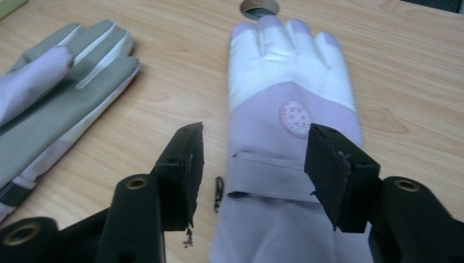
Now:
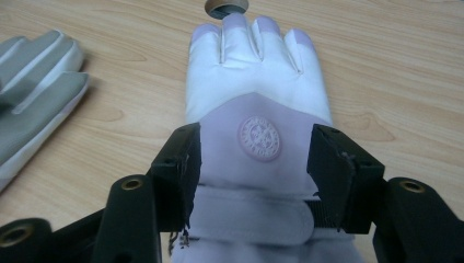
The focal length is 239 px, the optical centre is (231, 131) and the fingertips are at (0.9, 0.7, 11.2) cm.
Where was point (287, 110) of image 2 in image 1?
[318, 98]
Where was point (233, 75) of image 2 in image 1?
[273, 66]
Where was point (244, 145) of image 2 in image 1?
[284, 123]
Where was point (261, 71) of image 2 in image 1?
[296, 65]
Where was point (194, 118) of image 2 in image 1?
[237, 101]
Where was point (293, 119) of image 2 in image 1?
[324, 107]
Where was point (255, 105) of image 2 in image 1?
[292, 92]
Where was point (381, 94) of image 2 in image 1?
[397, 94]
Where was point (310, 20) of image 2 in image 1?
[335, 25]
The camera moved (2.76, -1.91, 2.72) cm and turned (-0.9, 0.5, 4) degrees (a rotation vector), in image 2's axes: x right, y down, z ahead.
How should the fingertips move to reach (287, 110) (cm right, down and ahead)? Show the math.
Same point in image 1: (318, 98)
Lens distortion: small
Without the rotation = (318, 98) rotated by (0.9, -0.5, -4) degrees = (313, 88)
Shift in x = 313 − 287 = 26 px
Pixels from centre = 313 − 231 = 82 px
Depth = (focal length × move right − pixels from centre × move ahead) ÷ shift = (239 × 2.76 − 82 × 2.72) ÷ 26 = (659.64 − 223.04) ÷ 26 = 436.6 ÷ 26 = 16.8 cm
Right of the camera = (x − centre x) × depth ÷ focal length = (287 − 231) × 16.8 ÷ 239 = 3.9 cm
Down from the camera = (y − centre y) × depth ÷ focal length = (110 − 131) × 16.8 ÷ 239 = -1.5 cm
From the fingertips = (right, down, depth) − fingertips = (3.9, -1.5, 16.8) − (0.9, 0.7, 11.2) = (3.0, -2.2, 5.6) cm
If I closed now, would that point be between the fingertips? no
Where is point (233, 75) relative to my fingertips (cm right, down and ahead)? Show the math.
Same point in image 1: (273, 66)
Lens distortion: small
Without the rotation = (273, 66) rotated by (0.9, -0.5, -4) degrees = (266, 59)
Shift in x = 266 − 233 = 33 px
Pixels from centre = 266 − 231 = 35 px
Depth = (focal length × move right − pixels from centre × move ahead) ÷ shift = (239 × 2.76 − 35 × 2.72) ÷ 33 = (659.64 − 95.2) ÷ 33 = 564.44 ÷ 33 = 17.1 cm
Right of the camera = (x − centre x) × depth ÷ focal length = (233 − 231) × 17.1 ÷ 239 = 0.1 cm
Down from the camera = (y − centre y) × depth ÷ focal length = (75 − 131) × 17.1 ÷ 239 = -4.0 cm
From the fingertips = (right, down, depth) − fingertips = (0.1, -4.0, 17.1) − (0.9, 0.7, 11.2) = (-0.8, -4.7, 5.9) cm
If I closed now, would that point be between the fingertips? no
